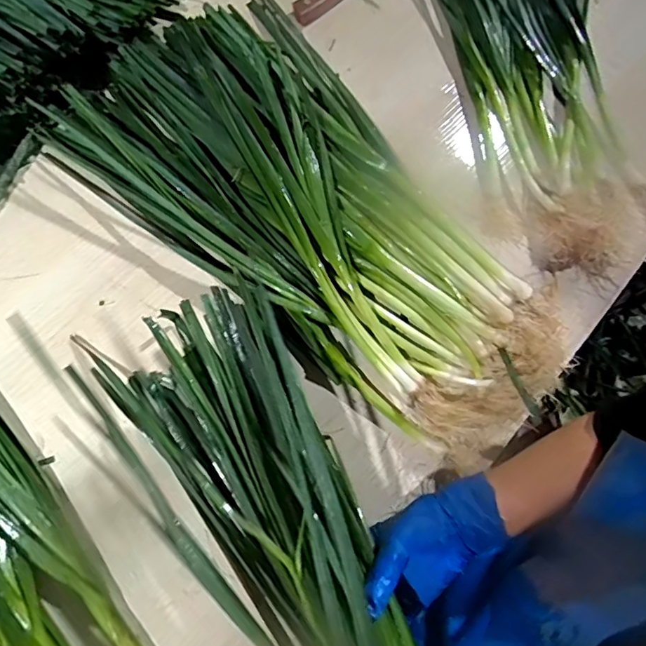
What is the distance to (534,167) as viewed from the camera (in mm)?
634

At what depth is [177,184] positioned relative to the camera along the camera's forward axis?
1.805 ft

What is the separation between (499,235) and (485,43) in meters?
0.270

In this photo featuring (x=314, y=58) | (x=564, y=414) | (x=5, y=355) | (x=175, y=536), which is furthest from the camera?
(x=564, y=414)

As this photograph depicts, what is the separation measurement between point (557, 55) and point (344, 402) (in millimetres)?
540

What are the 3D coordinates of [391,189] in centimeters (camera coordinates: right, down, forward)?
(7.9, -15.7, 57.8)

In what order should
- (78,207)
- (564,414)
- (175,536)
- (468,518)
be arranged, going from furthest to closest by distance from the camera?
(564,414) > (78,207) > (468,518) > (175,536)

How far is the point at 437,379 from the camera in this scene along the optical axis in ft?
1.806

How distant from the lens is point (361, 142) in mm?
588

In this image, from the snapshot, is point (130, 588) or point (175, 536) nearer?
point (175, 536)

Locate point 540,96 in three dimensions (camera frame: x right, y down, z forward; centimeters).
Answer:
(29.1, -30.3, 65.5)

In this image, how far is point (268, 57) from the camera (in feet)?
2.031

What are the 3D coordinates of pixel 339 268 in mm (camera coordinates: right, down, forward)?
(17, -59, 535)

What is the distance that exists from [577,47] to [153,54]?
0.556m

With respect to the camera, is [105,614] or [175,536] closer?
[175,536]

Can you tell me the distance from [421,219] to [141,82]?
0.368 meters

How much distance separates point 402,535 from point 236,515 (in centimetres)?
13.8

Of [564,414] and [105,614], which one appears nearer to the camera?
[105,614]

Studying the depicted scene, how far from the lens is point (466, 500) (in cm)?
44.3

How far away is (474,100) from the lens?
65.4 centimetres

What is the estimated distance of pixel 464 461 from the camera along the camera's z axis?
20.48 inches

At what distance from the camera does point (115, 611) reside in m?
0.462

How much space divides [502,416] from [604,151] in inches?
14.84
